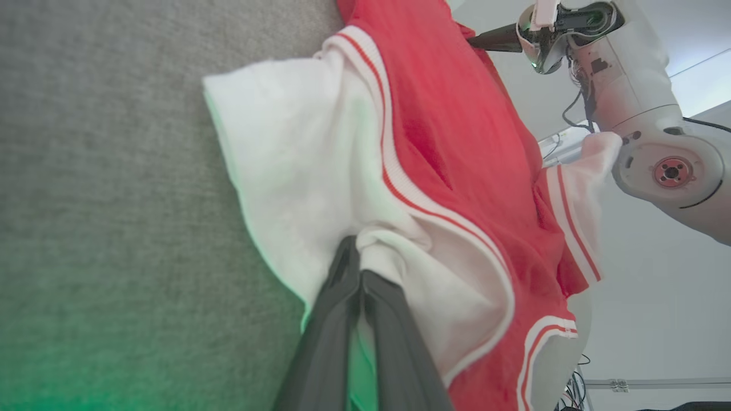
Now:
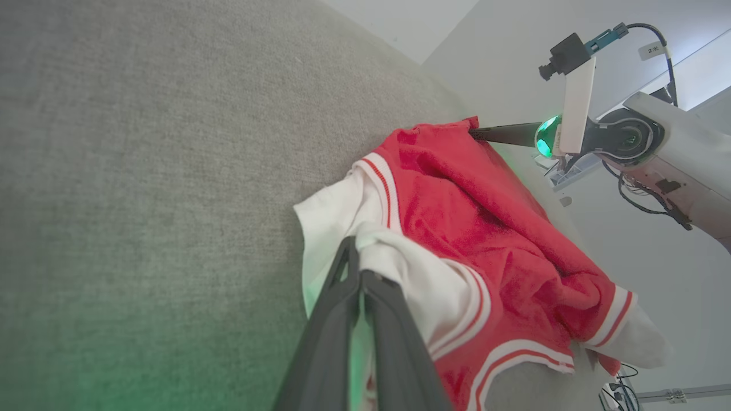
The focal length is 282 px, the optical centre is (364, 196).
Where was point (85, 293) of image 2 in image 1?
[51, 154]
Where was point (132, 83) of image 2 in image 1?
out of view
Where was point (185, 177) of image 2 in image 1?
[204, 36]
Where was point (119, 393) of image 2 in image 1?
[91, 302]
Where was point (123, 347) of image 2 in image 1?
[101, 239]
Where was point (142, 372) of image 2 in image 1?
[127, 278]
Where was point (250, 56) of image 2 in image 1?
out of view
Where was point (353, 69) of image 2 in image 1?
out of view
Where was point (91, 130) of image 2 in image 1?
out of view
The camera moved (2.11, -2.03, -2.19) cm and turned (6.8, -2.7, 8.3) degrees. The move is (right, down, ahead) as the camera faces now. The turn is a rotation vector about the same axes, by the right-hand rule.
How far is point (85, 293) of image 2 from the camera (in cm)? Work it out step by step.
In image 1: (51, 154)
Lens distortion: too large to triangulate
Depth by eye ≈ 7.4 cm
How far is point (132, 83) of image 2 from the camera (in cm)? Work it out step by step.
In image 1: out of view, so can't triangulate
Depth by eye ≈ 10.5 cm
